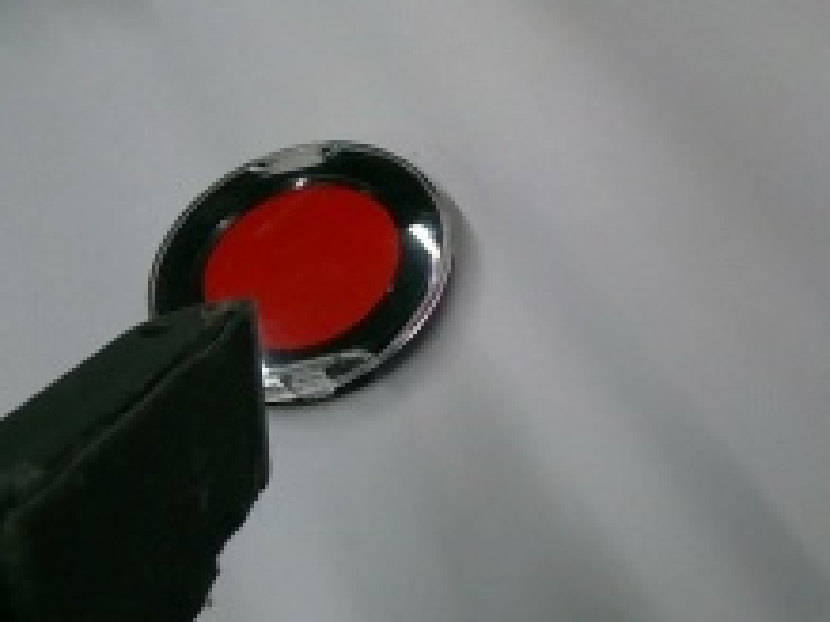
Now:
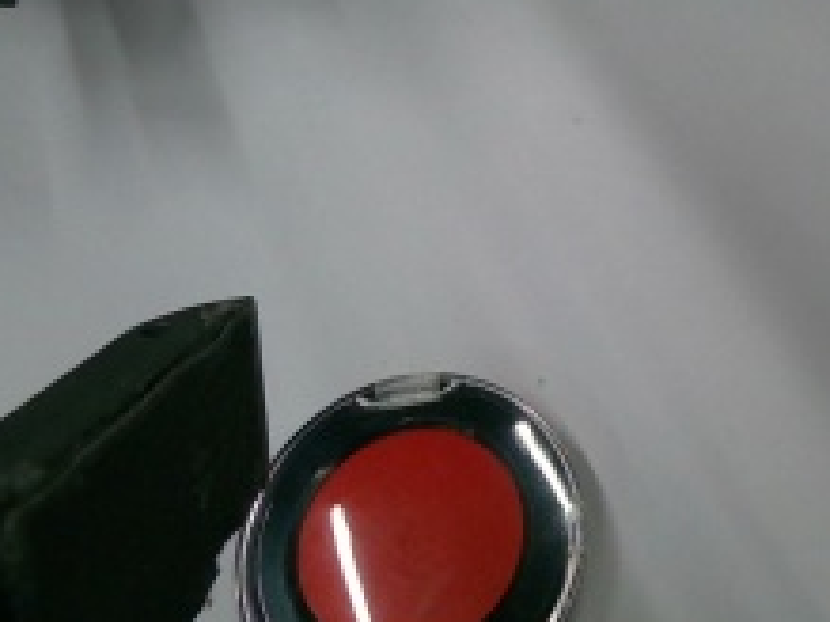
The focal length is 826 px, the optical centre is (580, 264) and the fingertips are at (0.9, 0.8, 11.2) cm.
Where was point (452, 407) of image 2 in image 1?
[341, 168]
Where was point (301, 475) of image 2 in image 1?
[208, 223]
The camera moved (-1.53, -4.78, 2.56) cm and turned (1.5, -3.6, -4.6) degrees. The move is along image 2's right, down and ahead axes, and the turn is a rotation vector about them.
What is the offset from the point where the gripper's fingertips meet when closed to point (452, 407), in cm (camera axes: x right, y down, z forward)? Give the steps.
Same point in image 1: (341, 168)
Lens distortion: small
Without the rotation = (341, 168) rotated by (-1.5, 3.6, 4.6) degrees = (404, 175)
Parallax in y = 175 - 407 = -232 px
Pixels from centre = 175 - 264 = -89 px
Depth = (focal length · move down - pixels from centre · move ahead) / parallax = (826 · (-4.78) - (-89) · 2.56) / (-232) = (-3948.28 - (-227.84)) / (-232) = -3720.44 / (-232) = 16.0 cm
Right of the camera = (x - centre x) · depth / focal length = (452 - 580) · 16.0 / 826 = -2.5 cm
Down from the camera = (y - centre y) · depth / focal length = (407 - 264) · 16.0 / 826 = 2.8 cm
From the fingertips = (right, down, depth) - fingertips = (-2.5, 2.8, 16.0) - (0.9, 0.8, 11.2) = (-3.4, 2.0, 4.8) cm
Between the fingers? no
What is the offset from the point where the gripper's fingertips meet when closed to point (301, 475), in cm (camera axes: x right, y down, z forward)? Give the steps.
Same point in image 1: (208, 223)
Lens distortion: small
Without the rotation = (208, 223) rotated by (-1.5, 3.6, 4.6) degrees = (273, 219)
Parallax in y = 219 - 475 = -256 px
Pixels from centre = 219 - 264 = -45 px
Depth = (focal length · move down - pixels from centre · move ahead) / parallax = (826 · (-4.78) - (-45) · 2.56) / (-256) = (-3948.28 - (-115.2)) / (-256) = -3833.08 / (-256) = 15.0 cm
Right of the camera = (x - centre x) · depth / focal length = (301 - 580) · 15.0 / 826 = -5.1 cm
Down from the camera = (y - centre y) · depth / focal length = (475 - 264) · 15.0 / 826 = 3.8 cm
From the fingertips = (right, down, depth) - fingertips = (-5.1, 3.8, 15.0) - (0.9, 0.8, 11.2) = (-6.0, 3.0, 3.8) cm
Between the fingers? no
